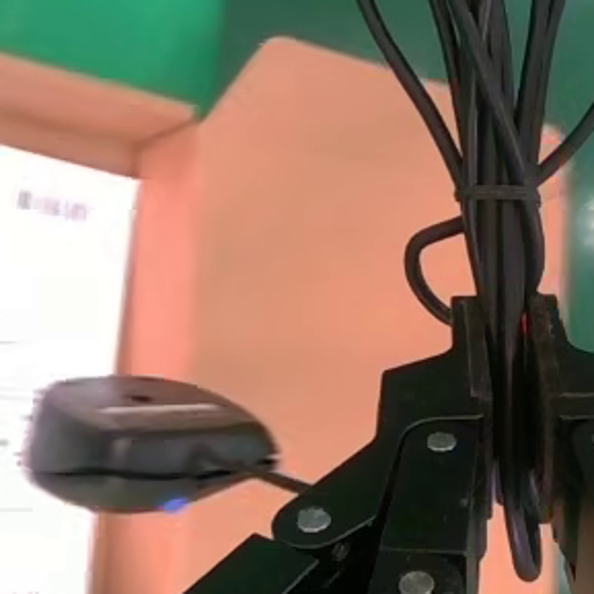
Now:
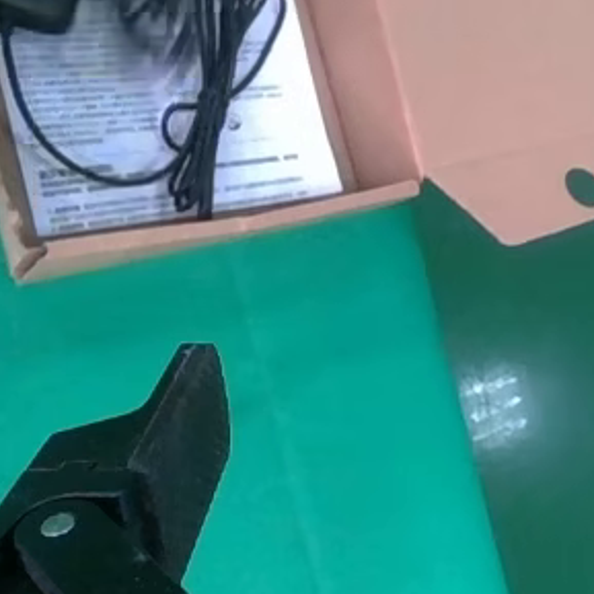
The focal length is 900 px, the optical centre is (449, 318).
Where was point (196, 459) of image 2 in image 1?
on the gripper
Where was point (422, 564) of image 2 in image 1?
out of view
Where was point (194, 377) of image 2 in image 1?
on the gripper
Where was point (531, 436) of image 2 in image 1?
out of view
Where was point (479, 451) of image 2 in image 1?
out of view
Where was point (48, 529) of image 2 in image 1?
on the gripper
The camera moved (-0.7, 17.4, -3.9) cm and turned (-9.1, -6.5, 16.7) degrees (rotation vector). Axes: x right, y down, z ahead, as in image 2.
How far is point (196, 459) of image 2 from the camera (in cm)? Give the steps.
Match in image 1: it moves with the camera, so can't triangulate
Depth ~ 13.0 cm
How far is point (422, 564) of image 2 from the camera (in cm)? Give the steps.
Match in image 1: out of view, so can't triangulate
Depth ~ 46.6 cm
